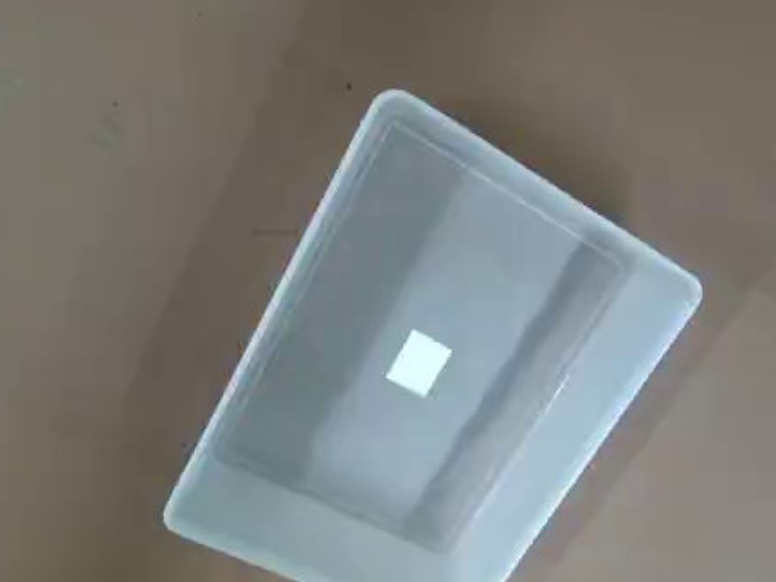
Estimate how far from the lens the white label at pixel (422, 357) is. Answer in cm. The camera is 55.4 centimetres from the white label at pixel (422, 357).
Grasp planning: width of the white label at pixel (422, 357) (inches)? Around 1.4 inches across.
